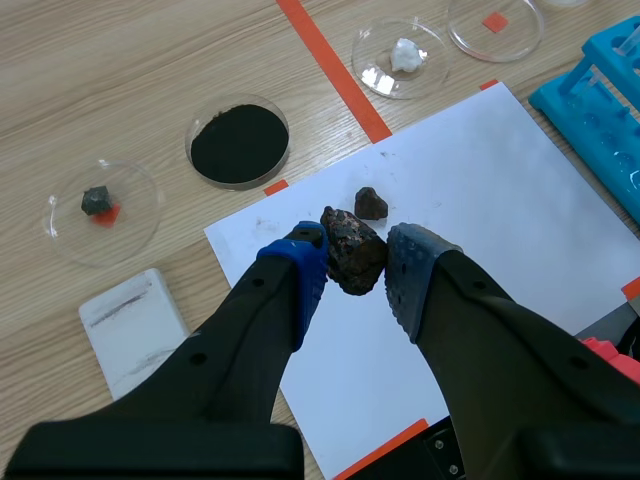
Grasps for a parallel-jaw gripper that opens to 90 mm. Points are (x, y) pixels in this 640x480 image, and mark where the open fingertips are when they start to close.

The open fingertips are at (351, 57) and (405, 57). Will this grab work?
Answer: No

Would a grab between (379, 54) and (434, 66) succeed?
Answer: Yes

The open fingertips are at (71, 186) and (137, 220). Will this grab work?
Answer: Yes

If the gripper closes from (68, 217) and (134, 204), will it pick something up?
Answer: Yes

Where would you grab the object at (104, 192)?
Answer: [[77, 225], [120, 181]]

